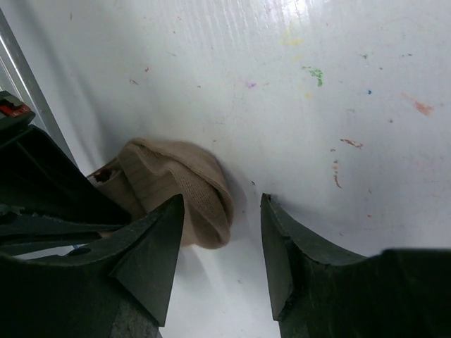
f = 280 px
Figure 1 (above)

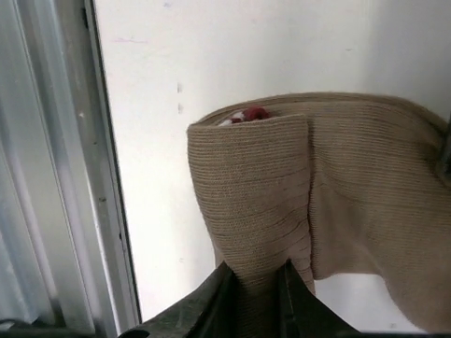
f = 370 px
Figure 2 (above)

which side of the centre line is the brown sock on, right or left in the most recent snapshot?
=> Right.
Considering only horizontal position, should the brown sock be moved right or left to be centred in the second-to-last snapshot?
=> Right.
